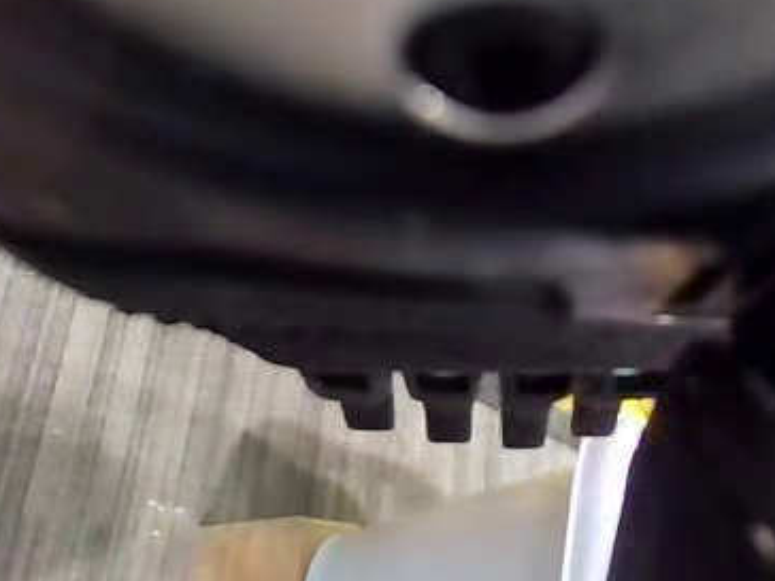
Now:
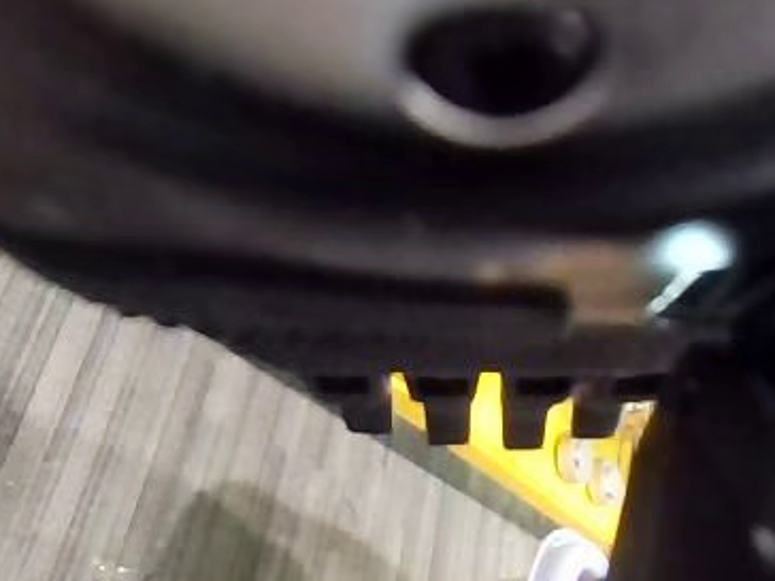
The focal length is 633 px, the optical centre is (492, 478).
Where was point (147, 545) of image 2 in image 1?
[200, 486]
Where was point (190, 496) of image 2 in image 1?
[236, 436]
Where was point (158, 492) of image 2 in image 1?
[204, 434]
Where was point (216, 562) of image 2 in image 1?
[270, 498]
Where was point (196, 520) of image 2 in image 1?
[245, 458]
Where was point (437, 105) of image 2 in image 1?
moved
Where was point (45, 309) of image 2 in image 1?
hidden
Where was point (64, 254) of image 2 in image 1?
on the gripper
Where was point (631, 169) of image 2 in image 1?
on the gripper
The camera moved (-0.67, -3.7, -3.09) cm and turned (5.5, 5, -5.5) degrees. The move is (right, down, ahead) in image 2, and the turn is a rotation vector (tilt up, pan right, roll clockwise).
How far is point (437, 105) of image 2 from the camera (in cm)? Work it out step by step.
Match in image 1: it moved, so can't triangulate
Depth ≈ 4.1 cm
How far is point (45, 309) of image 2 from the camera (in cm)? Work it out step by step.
Match in image 1: hidden, so can't triangulate
Depth ≈ 66.1 cm
